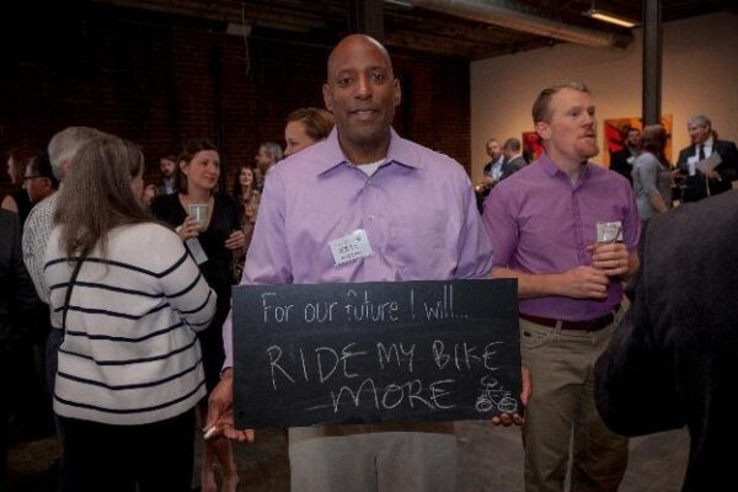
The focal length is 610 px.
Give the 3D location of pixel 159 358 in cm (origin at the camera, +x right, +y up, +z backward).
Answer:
(-63, -34, -183)

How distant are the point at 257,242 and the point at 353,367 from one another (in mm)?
478

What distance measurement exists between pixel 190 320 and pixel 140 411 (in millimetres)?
299

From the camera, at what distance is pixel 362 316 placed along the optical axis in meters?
1.39

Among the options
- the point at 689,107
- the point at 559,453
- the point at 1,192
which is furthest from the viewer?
the point at 689,107

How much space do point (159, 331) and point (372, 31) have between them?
359 cm

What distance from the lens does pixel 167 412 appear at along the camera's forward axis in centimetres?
185

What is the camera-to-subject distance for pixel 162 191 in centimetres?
736

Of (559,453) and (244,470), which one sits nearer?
(559,453)

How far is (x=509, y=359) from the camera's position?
142cm

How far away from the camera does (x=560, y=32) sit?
8859mm

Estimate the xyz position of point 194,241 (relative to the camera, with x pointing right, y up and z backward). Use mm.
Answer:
(-792, 20, -2773)

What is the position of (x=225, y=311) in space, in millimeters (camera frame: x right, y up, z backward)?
(-665, -305, -2830)

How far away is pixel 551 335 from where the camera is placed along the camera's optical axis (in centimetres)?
215

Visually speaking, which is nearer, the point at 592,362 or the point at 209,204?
the point at 592,362

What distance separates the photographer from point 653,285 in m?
0.77

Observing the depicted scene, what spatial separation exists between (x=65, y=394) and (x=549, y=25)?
840 centimetres

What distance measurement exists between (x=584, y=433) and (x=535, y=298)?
0.52 meters

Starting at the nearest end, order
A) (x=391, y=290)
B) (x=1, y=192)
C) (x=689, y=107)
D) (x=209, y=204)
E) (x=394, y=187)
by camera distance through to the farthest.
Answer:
1. (x=391, y=290)
2. (x=394, y=187)
3. (x=209, y=204)
4. (x=1, y=192)
5. (x=689, y=107)

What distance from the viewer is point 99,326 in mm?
1765

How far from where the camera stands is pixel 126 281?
5.79ft

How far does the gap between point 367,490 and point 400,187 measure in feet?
2.69

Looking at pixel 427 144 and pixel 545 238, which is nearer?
pixel 545 238
